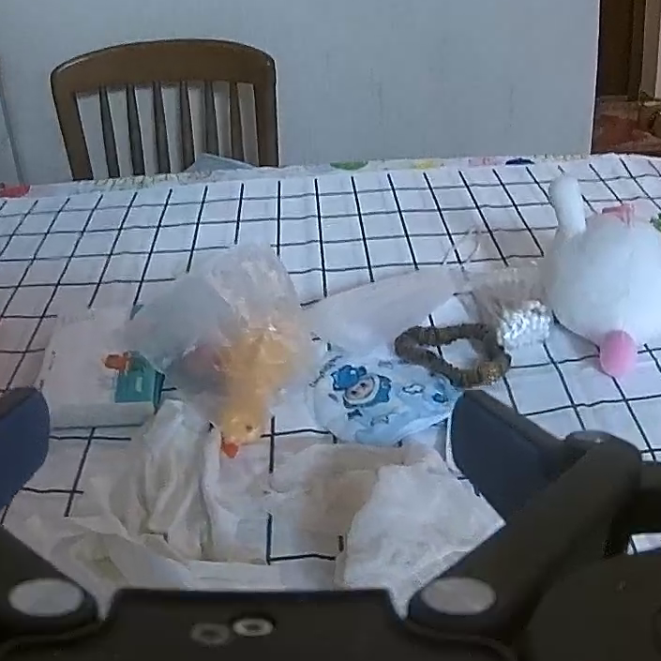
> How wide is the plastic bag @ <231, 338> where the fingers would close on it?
Roughly 10.7 cm.
